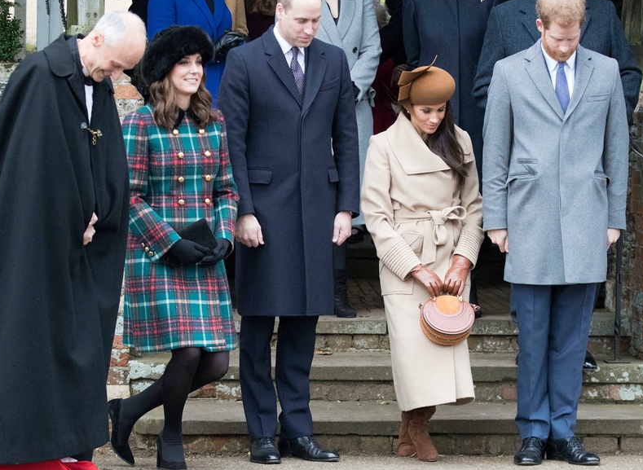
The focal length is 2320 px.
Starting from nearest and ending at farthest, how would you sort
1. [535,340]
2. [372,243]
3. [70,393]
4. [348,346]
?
[70,393] → [535,340] → [348,346] → [372,243]

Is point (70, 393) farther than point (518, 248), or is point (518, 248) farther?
point (518, 248)

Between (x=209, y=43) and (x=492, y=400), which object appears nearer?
(x=209, y=43)

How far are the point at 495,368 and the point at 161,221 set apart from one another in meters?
2.96

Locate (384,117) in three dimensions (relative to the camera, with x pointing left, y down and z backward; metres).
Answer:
(-0.40, -0.75, -14.88)

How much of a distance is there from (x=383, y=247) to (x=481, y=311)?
3.02 m

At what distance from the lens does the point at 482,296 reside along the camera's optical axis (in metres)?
14.6

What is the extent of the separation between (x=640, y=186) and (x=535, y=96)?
2.26 m

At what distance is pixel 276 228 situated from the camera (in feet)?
34.0

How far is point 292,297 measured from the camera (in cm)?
1026

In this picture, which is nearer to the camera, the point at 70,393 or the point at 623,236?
the point at 70,393

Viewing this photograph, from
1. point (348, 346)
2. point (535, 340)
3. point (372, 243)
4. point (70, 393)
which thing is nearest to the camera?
point (70, 393)

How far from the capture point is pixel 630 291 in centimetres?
1281

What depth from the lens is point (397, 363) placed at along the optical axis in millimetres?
10321

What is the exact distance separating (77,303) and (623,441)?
352cm

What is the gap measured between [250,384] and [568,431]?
1.45 m

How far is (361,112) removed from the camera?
1310 centimetres

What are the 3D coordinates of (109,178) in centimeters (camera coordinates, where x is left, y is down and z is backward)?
(83, -22, -914)

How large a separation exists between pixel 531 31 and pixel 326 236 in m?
1.69

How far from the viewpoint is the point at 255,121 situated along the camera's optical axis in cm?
1038

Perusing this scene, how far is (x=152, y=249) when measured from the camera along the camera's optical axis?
379 inches

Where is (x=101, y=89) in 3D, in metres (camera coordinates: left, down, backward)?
(0.86, -0.57, -9.11)

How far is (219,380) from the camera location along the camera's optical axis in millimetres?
12021
